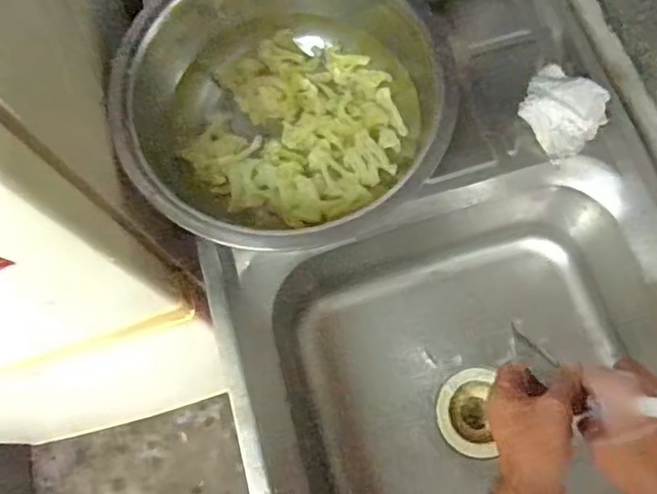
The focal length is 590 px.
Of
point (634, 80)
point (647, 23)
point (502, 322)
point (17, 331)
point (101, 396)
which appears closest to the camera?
point (647, 23)

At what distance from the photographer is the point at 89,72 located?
57.9 cm

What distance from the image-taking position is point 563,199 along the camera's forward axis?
0.662 metres

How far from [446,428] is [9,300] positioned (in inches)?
27.87

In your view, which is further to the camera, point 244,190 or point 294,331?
point 294,331

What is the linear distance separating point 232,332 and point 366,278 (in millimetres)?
227

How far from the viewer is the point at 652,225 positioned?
61.4 centimetres

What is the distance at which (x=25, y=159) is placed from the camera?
387 millimetres

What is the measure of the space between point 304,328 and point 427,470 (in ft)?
0.762

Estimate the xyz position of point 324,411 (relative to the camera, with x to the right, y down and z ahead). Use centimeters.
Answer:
(-0.3, 19.8, 71.9)

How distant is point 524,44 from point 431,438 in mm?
508

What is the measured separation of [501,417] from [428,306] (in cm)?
32.9

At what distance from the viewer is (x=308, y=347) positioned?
728 mm

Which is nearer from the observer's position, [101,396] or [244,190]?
[244,190]

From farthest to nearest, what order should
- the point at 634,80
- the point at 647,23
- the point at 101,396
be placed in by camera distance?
the point at 101,396
the point at 634,80
the point at 647,23

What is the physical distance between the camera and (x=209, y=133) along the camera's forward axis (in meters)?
0.654

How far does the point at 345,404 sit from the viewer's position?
742mm

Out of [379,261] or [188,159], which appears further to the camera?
[379,261]

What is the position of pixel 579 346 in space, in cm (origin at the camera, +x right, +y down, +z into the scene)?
(32.2, 12.7, 73.3)

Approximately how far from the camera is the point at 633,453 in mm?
397

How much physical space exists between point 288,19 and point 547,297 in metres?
0.478

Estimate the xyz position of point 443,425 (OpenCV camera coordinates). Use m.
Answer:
(0.147, 0.225, 0.739)

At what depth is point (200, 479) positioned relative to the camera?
1398mm
